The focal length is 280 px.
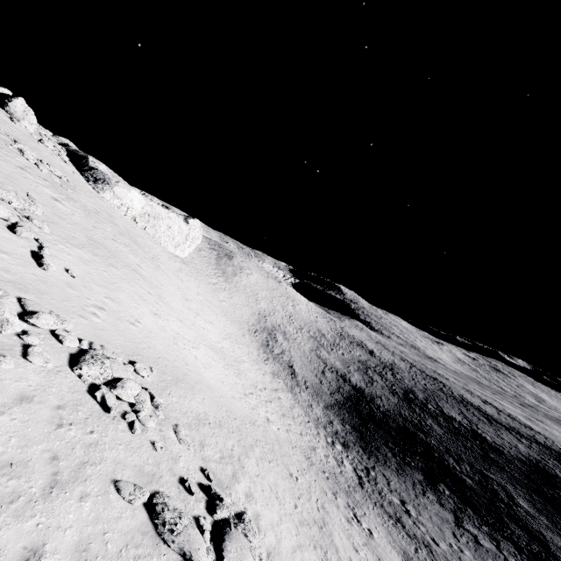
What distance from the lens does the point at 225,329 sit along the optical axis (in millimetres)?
44844

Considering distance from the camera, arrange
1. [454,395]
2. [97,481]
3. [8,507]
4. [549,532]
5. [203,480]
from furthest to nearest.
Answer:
[454,395] → [549,532] → [203,480] → [97,481] → [8,507]

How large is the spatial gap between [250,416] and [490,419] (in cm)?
6889

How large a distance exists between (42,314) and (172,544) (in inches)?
366

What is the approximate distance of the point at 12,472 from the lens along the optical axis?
6156 millimetres

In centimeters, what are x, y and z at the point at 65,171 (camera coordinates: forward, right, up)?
(3309, -2539, 1288)

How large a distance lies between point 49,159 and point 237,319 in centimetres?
3490

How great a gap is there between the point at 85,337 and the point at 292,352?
4600cm

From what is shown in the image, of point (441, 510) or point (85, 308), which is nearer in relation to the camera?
point (85, 308)

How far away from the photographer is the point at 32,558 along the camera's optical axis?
516cm

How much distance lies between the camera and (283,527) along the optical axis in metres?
12.7

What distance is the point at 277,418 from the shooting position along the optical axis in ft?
97.1

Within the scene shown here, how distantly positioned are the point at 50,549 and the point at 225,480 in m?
8.25

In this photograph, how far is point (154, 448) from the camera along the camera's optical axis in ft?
34.9

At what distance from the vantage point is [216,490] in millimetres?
10758

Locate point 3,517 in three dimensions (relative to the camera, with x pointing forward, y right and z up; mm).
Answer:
(5359, -5284, -4530)

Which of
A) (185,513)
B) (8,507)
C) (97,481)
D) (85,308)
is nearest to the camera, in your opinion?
(8,507)

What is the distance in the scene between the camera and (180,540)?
7691 mm

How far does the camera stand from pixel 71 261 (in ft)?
55.7

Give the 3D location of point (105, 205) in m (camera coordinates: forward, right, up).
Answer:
(36.50, -22.76, 9.75)

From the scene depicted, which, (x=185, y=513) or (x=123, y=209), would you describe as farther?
(x=123, y=209)

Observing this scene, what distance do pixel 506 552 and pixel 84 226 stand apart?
46566 mm

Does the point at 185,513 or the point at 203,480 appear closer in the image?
the point at 185,513
